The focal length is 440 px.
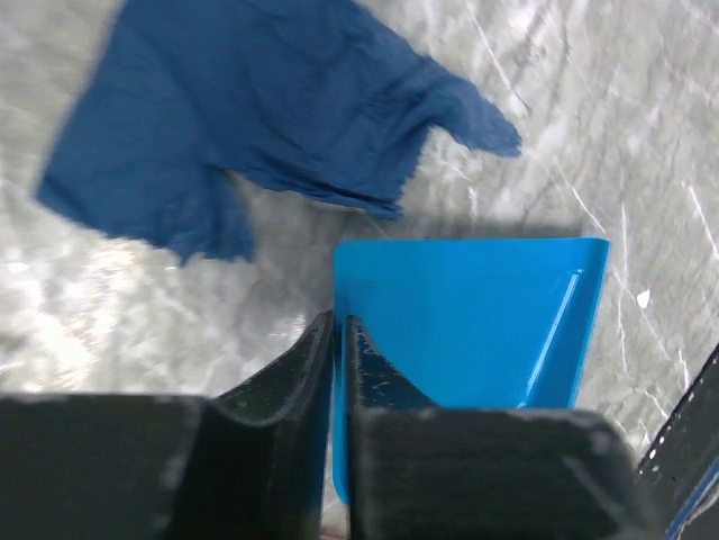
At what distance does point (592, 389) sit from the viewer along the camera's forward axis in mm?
234

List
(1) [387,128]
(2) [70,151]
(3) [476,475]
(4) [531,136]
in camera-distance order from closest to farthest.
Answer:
(3) [476,475], (2) [70,151], (1) [387,128], (4) [531,136]

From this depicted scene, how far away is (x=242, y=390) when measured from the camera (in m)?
0.086

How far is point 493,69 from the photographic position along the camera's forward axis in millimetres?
165

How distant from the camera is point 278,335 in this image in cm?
17.3

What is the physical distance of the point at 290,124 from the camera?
0.482 ft

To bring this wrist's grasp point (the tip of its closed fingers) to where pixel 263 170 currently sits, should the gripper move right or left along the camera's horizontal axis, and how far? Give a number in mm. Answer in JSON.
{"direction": "left", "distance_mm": 26}

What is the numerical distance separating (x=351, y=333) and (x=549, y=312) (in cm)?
11.9

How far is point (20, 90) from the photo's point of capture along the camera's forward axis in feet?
0.418

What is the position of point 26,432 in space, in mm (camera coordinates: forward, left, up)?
(34, 26, -13)

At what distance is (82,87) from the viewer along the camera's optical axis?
0.131 m

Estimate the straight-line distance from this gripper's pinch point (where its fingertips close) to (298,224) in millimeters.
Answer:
41

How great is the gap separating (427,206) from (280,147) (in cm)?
6.2

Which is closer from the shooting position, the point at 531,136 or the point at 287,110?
the point at 287,110

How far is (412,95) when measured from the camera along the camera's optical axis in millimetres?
155

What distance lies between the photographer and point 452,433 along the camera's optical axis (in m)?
0.034

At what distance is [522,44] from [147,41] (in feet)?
0.432

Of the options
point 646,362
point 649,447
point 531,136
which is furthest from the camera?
point 649,447

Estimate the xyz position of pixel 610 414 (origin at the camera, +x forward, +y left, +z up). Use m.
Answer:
(0.244, -0.141, -0.079)

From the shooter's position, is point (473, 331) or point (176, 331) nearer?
point (176, 331)

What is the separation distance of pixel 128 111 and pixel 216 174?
0.031 metres

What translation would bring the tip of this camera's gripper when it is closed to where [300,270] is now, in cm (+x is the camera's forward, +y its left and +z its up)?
(1.9, 1.6, 1.9)

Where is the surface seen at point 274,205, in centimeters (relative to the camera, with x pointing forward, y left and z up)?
(15.8, 3.0, 2.4)

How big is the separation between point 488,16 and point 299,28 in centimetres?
7.1

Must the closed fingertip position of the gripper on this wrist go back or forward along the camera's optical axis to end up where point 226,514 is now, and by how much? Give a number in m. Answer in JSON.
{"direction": "back", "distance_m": 0.108}

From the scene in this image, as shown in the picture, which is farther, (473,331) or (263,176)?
(473,331)
